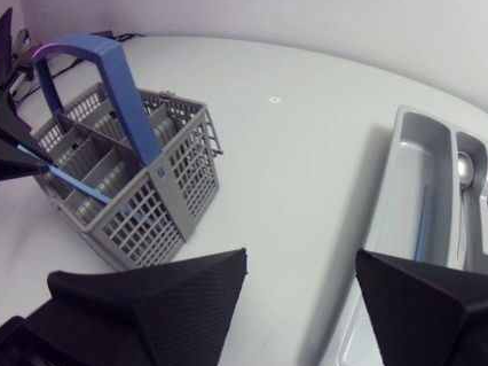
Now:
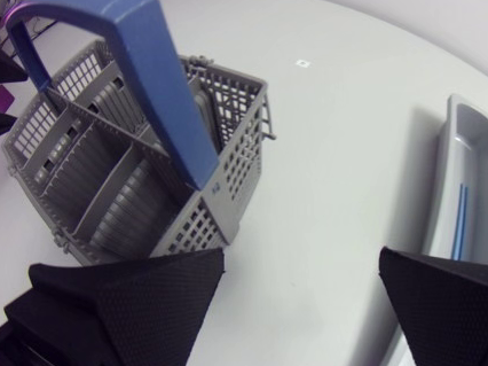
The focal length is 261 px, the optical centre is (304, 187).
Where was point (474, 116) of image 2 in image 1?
[424, 122]
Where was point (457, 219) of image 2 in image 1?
[414, 213]
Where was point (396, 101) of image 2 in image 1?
[354, 123]
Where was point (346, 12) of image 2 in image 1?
[316, 56]
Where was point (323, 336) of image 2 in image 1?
[278, 314]
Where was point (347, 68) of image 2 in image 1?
[311, 101]
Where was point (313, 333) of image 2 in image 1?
[269, 310]
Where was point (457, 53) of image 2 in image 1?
[421, 79]
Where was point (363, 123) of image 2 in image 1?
[321, 141]
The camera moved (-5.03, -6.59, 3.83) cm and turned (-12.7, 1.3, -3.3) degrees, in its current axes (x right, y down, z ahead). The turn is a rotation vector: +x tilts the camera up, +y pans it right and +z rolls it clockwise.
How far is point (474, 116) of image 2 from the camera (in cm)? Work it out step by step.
Match in image 1: (424, 122)
Lens distortion: too large to triangulate
Estimated depth ≈ 28.4 cm
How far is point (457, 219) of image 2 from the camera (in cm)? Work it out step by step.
Match in image 1: (414, 213)
Lens distortion: too large to triangulate
Estimated depth ≈ 26.6 cm
